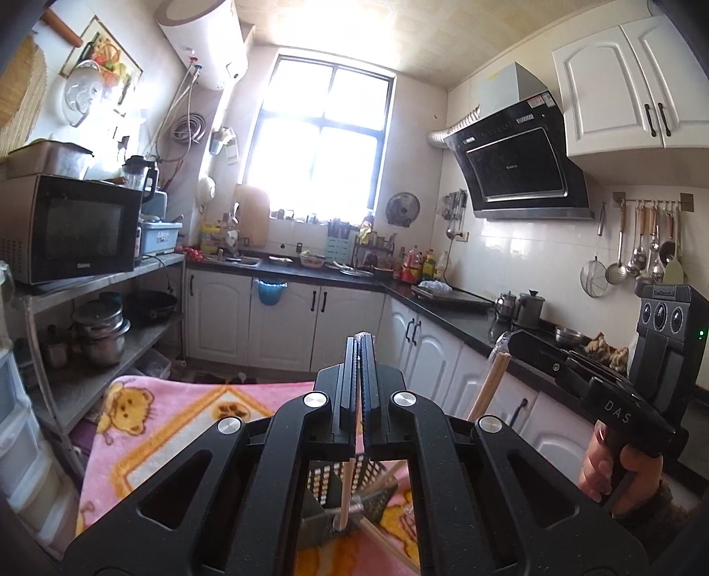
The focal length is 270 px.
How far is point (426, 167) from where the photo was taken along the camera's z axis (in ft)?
7.33

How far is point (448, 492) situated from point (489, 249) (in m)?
1.81

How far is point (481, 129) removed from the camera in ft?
3.93

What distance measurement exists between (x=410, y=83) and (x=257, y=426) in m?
2.90

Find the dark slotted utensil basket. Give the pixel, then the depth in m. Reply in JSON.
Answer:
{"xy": [330, 483], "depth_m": 0.317}

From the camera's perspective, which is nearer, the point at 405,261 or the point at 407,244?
the point at 405,261

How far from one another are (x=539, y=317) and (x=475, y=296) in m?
0.58

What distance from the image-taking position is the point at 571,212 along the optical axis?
3.053 ft

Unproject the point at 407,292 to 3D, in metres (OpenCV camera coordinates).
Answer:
(0.315, 0.058, 1.581)

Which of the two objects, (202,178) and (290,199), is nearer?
(202,178)

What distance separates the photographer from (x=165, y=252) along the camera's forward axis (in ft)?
3.96

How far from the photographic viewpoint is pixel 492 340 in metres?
0.86

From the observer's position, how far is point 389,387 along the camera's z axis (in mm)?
88

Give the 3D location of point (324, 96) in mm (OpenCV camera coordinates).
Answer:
(-267, -1692, 2059)

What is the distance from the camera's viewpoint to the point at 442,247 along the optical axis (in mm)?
2140

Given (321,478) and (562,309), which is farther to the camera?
(562,309)

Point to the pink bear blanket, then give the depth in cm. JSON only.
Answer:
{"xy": [146, 426], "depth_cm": 38.7}

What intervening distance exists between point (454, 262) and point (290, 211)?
1.34m

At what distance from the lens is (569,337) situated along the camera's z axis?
2.660 feet
